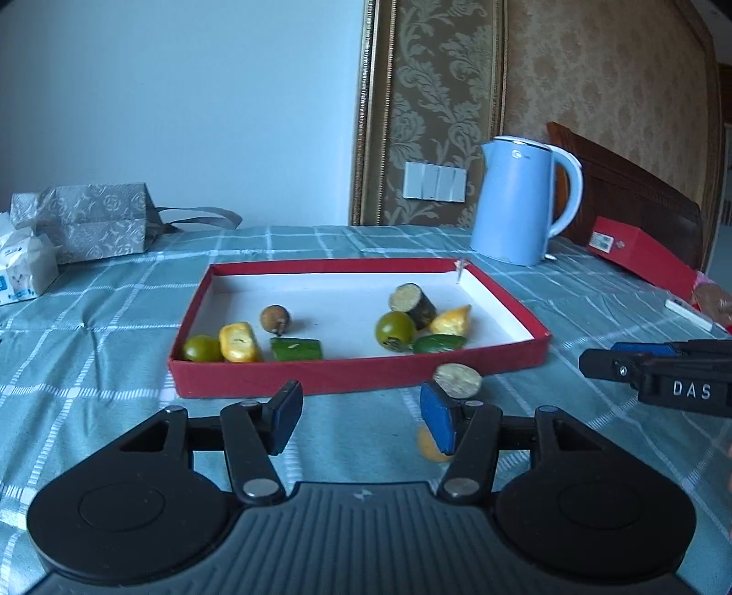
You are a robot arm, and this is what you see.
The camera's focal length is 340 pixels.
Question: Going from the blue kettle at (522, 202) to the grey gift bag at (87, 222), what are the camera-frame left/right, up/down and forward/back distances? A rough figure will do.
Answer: Left 0.73 m; down 0.05 m; back 0.13 m.

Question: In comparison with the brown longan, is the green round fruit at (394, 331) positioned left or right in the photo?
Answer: Right.

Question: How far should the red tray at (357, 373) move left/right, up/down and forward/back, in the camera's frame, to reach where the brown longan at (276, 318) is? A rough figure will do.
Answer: Left 0.07 m; up 0.04 m; forward 0.06 m.

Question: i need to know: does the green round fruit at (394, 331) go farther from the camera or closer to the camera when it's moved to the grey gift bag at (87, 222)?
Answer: Farther.

